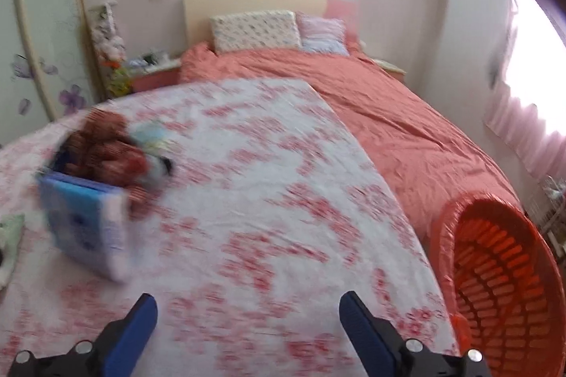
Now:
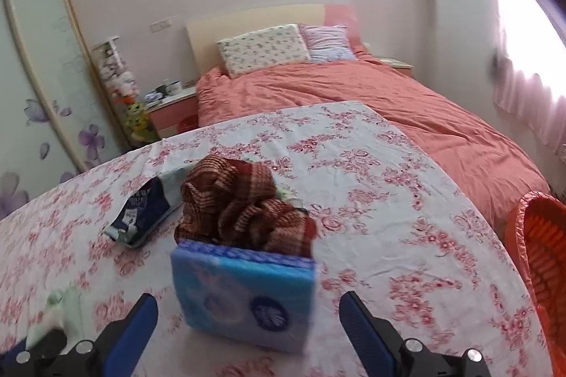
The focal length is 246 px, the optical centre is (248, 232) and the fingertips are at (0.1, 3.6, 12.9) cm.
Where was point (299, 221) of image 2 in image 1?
[127, 158]
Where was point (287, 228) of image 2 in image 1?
[110, 162]
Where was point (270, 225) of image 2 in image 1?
[102, 159]
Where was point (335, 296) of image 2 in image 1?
[168, 238]
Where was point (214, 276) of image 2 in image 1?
[55, 197]
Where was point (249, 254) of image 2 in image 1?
[77, 180]
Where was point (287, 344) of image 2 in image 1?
[101, 267]
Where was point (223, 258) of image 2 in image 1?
[59, 181]
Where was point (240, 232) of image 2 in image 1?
[88, 167]
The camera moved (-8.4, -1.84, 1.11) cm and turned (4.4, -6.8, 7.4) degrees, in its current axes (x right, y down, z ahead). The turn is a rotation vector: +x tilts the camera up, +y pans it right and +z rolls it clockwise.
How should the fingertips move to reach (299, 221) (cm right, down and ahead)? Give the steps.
Match in image 1: (127, 158)
Lens distortion: too large to triangulate
Depth by eye ≈ 12.1 cm
Right of the camera = (x − centre x) × depth / focal length = (299 − 248) × 12.1 / 246 = 2.5 cm
Down from the camera = (y − centre y) × depth / focal length = (221 − 232) × 12.1 / 246 = -0.5 cm
Offset = (right, down, depth) − fingertips = (2.5, -0.5, 12.1) − (0.1, 3.6, 12.9) = (2.4, -4.1, -0.8) cm
Between the fingers? no
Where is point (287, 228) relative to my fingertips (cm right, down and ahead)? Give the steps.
Match in image 1: (110, 162)
Lens distortion: too large to triangulate
Depth by eye ≈ 11.8 cm
Right of the camera = (x − centre x) × depth / focal length = (287 − 248) × 11.8 / 246 = 1.9 cm
Down from the camera = (y − centre y) × depth / focal length = (228 − 232) × 11.8 / 246 = -0.2 cm
Offset = (right, down, depth) − fingertips = (1.9, -0.2, 11.8) − (0.1, 3.6, 12.9) = (1.8, -3.8, -1.1) cm
Between the fingers? no
